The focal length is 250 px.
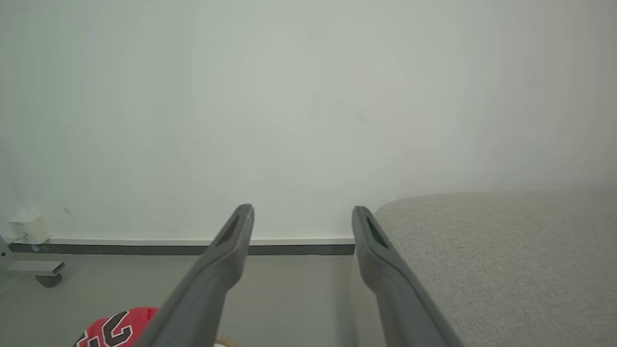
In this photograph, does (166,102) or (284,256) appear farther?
(284,256)

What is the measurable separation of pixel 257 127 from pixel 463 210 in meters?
0.477

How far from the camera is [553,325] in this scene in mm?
191

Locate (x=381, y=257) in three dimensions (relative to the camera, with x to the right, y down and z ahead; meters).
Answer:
(0.023, 0.027, 0.078)

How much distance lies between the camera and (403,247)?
13.04 inches

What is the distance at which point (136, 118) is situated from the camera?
2.082 feet

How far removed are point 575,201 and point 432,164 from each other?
326mm

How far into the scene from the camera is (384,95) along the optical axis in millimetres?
595

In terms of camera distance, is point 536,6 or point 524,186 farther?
point 524,186

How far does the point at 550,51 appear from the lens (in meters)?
0.542

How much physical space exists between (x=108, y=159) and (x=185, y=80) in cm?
33.0

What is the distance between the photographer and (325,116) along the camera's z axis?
619 mm

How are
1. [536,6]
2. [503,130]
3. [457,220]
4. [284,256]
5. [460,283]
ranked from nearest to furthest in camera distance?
[460,283]
[457,220]
[536,6]
[503,130]
[284,256]

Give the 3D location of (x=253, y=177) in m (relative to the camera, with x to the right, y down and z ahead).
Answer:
(-0.152, 0.013, 0.689)

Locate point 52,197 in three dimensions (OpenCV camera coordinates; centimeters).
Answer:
(-79.4, 7.1, 73.2)

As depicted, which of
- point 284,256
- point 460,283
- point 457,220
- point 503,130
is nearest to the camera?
point 460,283

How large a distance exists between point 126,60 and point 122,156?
249 mm

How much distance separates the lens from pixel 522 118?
600 millimetres

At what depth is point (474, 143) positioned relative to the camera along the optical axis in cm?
62.9

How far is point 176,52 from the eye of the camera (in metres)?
0.574

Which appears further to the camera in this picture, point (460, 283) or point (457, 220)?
point (457, 220)

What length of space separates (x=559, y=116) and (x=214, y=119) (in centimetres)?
83.7

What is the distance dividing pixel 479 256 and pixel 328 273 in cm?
50.4
